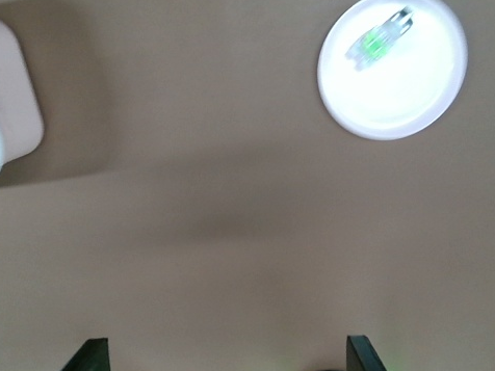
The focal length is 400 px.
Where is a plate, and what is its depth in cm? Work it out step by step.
Location: (390, 100)
Opposite edges: (343, 14), (442, 113)
Apparent size = sqrt((442 - 343)^2 + (113 - 14)^2) = 140 px
Actual size ≈ 18.4 cm
Depth = focal length * actual size / apparent size = 400 * 18.4 / 140 = 52.6 cm
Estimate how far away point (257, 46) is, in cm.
54.5
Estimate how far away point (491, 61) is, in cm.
52.0
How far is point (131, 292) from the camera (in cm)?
68.6
